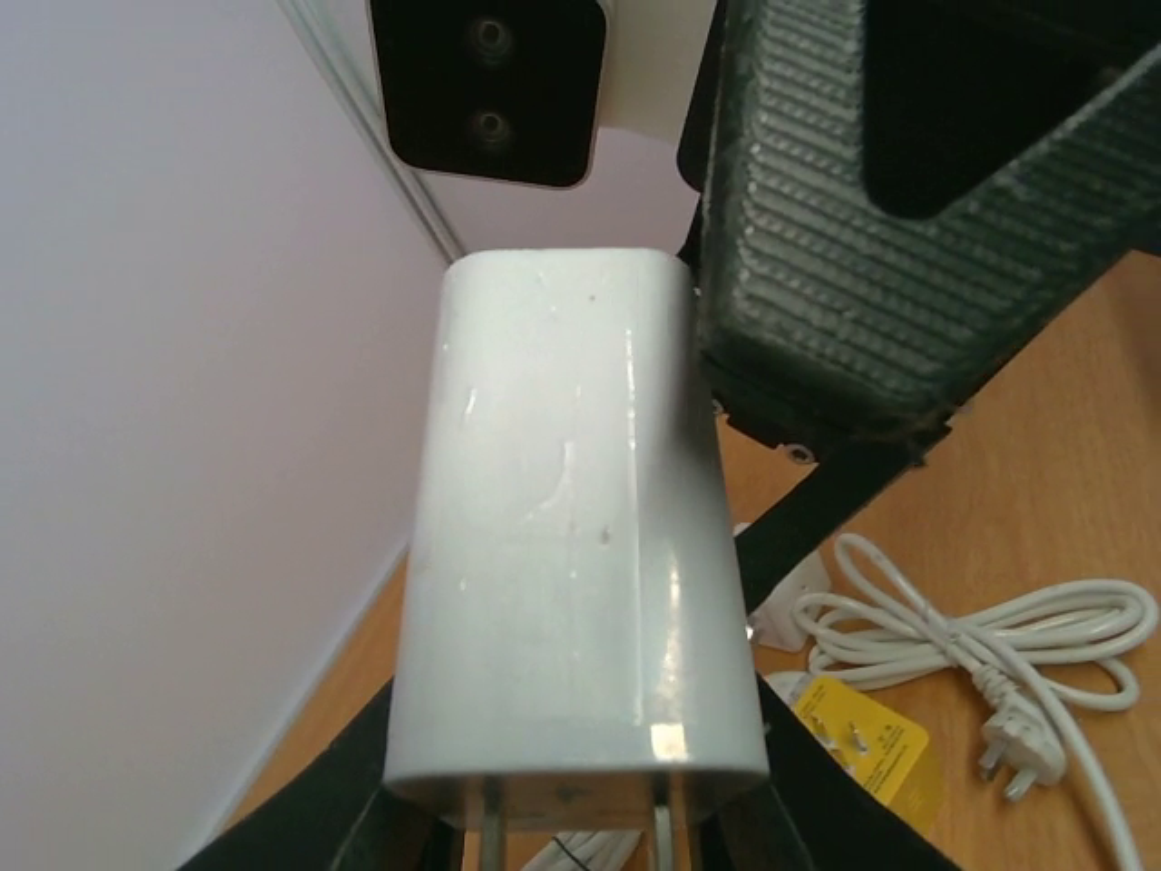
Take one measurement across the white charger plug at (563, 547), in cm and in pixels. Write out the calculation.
Actual size: about 2.9 cm
Opposite edges: (416, 529), (736, 568)
Apparent size = sqrt((736 - 416)^2 + (568 - 529)^2) = 322 px
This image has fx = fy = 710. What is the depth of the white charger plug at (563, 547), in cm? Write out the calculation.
Depth = focal length * actual size / apparent size = 710 * 2.9 / 322 = 6.4 cm
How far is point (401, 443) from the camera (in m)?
0.821
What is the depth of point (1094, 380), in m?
0.502
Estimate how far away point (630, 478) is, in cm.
6.2
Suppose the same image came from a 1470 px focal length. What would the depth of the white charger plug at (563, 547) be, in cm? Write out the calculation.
Depth = focal length * actual size / apparent size = 1470 * 2.9 / 322 = 13.2 cm
